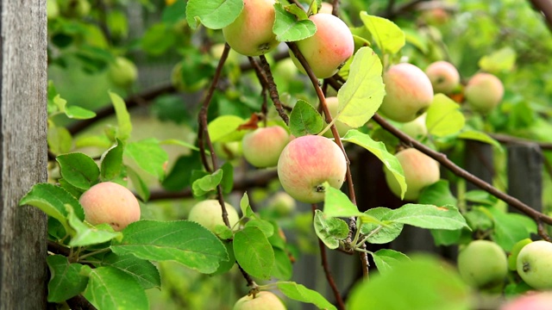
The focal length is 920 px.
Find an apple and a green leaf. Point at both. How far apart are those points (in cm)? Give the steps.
Apple: pixel (310, 167), depth ≈ 68.7 cm
Green leaf: pixel (172, 244), depth ≈ 70.1 cm
Gap across the image ≈ 12.0 cm
Depth gap = 70.1 − 68.7 = 1.4 cm
Straight-line distance = √(gap across the image² + depth gap²) = √(12.0² + 1.4²) = 12.1 cm
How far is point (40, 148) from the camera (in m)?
0.681
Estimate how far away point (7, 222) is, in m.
0.636
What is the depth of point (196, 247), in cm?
70.1
